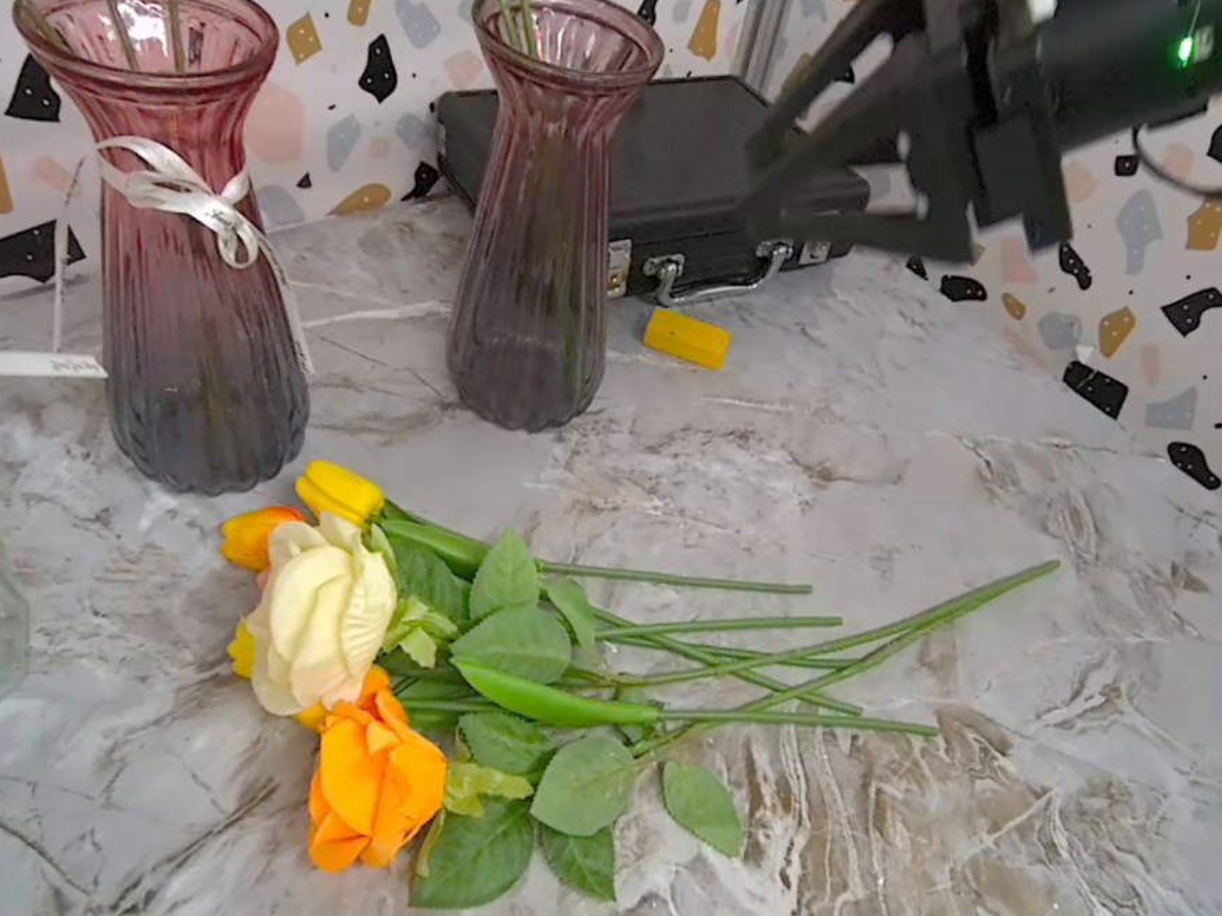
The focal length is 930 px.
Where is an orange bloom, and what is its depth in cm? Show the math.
Position in the image: (383, 768)
Edges: (321, 738), (416, 833)
Size in pixels = sqrt((416 - 321)**2 + (833 - 738)**2) = 134 px
True size ~ 5.4 cm
Depth = focal length * true size / size in pixels = 930 * 5.4 / 134 = 37.5 cm
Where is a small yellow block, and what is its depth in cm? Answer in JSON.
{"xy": [678, 336], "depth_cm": 66.2}
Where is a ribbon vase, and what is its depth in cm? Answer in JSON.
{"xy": [207, 363], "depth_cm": 44.2}
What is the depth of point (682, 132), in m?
0.75
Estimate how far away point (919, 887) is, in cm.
45.3
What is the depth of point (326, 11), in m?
0.64
